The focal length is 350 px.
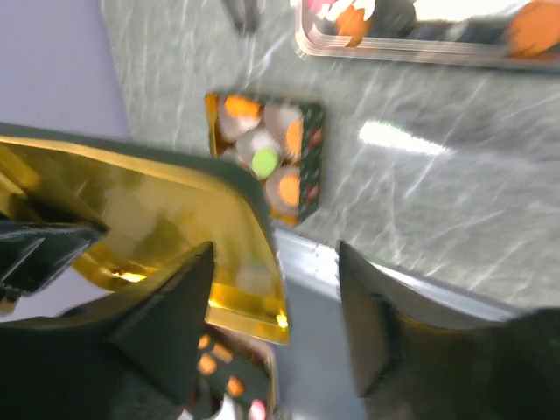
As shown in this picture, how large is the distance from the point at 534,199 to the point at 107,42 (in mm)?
751

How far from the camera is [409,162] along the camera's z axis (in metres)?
0.409

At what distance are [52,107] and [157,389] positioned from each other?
2.321 feet

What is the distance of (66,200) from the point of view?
8.33 inches

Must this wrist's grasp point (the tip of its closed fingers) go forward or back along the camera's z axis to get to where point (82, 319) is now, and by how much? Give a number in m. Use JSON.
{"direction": "back", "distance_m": 0.080}

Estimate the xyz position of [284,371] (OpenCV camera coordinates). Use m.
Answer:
(-0.005, 0.359, 0.752)

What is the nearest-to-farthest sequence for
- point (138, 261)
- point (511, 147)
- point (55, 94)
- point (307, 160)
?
1. point (138, 261)
2. point (511, 147)
3. point (307, 160)
4. point (55, 94)

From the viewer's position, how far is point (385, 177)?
43.5cm

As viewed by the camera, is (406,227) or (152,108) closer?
(406,227)

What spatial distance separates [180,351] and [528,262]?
403mm

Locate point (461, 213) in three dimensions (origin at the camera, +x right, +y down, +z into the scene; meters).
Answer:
(0.202, 0.006, 0.396)

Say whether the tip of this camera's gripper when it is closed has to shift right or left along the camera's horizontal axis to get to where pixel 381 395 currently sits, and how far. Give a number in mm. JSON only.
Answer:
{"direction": "right", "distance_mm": 27}

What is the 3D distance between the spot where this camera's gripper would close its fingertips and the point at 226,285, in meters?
0.103

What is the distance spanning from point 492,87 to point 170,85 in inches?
19.70

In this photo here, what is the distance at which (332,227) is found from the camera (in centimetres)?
51.8

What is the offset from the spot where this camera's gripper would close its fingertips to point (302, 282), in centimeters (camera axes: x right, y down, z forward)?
(3.2, 11.1, 45.3)

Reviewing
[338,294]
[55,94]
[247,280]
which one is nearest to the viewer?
[247,280]

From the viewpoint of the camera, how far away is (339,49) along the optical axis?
1.321 feet

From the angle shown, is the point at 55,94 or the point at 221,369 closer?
the point at 55,94

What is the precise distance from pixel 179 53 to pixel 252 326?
1.595 feet

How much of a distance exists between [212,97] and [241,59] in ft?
0.223

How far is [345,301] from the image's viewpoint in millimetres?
129

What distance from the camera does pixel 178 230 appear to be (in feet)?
0.660

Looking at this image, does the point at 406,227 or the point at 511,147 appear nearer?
the point at 511,147

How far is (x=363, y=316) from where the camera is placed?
0.319 feet

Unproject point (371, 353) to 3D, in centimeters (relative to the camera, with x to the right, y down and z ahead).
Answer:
(2.2, 3.7, 8.8)

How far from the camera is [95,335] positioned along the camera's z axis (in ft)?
0.197
